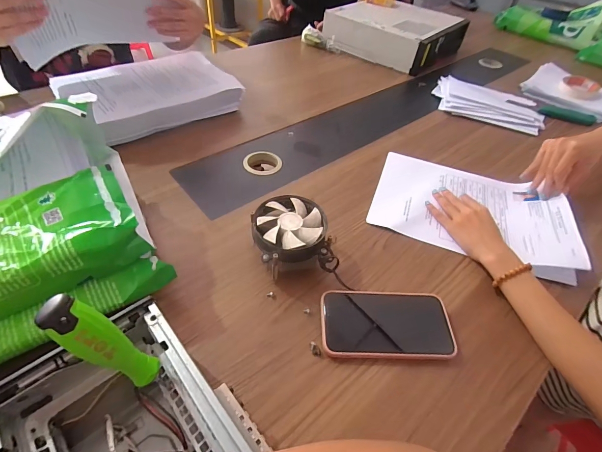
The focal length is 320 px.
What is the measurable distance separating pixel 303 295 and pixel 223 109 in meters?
0.487

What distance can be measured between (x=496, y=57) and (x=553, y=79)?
0.260 metres

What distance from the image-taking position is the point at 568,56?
4.337 ft

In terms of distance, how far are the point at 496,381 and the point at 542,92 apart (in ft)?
2.998

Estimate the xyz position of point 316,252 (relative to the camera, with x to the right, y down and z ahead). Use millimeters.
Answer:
(19, 33, 405)

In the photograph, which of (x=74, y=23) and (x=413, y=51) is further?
(x=413, y=51)

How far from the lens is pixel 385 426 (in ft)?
1.053

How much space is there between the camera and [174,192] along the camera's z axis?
0.528 meters

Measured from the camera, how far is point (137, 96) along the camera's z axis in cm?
62.9

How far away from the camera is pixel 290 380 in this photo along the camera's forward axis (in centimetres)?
34.5

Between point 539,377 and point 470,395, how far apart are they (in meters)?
0.090

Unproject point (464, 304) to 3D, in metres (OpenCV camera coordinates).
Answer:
(0.212, 0.102, 0.419)

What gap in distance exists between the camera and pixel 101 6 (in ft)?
1.897

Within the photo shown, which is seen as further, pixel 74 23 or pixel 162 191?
pixel 74 23

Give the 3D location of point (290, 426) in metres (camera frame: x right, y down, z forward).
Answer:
(-0.011, 0.195, 0.315)

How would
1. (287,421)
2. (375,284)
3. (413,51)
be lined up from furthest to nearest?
(413,51) > (375,284) > (287,421)

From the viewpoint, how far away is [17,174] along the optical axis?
0.358 meters

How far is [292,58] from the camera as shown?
1.085 meters

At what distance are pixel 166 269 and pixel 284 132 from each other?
42.9 centimetres

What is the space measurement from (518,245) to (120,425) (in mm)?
559

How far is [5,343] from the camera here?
0.972 ft

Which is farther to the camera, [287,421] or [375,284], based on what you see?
[375,284]

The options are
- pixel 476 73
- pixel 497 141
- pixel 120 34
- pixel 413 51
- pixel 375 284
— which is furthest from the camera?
pixel 476 73
